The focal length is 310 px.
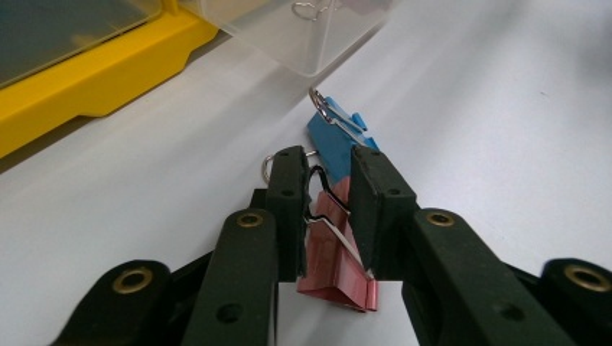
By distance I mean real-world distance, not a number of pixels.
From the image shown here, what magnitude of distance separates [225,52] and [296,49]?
0.230 feet

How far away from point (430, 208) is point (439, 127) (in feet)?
0.362

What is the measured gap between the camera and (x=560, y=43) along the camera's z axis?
0.240m

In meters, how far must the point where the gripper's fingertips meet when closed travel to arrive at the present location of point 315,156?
0.041

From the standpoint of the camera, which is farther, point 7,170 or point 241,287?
point 7,170

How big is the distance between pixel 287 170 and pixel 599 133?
20.5cm

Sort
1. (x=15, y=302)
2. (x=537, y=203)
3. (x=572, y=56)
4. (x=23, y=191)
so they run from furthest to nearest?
(x=572, y=56) → (x=537, y=203) → (x=23, y=191) → (x=15, y=302)

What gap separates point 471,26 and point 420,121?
126 millimetres

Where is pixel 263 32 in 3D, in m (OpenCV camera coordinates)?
(-0.019, -0.064, 0.142)

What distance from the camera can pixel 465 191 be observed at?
0.149m

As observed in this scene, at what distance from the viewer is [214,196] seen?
0.435 ft

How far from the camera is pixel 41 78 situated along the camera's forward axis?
0.127m

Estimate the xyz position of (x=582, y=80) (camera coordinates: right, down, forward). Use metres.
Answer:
(0.192, -0.065, 0.216)

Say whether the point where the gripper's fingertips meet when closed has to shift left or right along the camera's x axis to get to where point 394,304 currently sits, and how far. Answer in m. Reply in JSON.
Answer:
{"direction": "right", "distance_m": 0.023}

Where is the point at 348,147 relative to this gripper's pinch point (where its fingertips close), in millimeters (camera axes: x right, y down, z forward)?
(7, -12, 12)

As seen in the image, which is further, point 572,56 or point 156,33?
point 572,56

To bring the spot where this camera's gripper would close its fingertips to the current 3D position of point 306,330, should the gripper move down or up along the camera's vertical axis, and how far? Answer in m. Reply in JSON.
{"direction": "down", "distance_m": 0.052}

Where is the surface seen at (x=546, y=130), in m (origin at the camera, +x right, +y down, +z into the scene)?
(0.140, -0.025, 0.182)

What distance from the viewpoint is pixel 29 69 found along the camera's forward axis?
0.413 ft

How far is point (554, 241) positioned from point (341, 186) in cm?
10.4

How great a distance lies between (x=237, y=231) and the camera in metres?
0.069

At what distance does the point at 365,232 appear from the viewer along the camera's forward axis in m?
0.087

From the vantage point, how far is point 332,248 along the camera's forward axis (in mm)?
106

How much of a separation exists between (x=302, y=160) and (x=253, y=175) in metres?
0.047

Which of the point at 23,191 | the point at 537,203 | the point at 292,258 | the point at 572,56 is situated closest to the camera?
the point at 292,258

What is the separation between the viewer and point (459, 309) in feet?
0.169
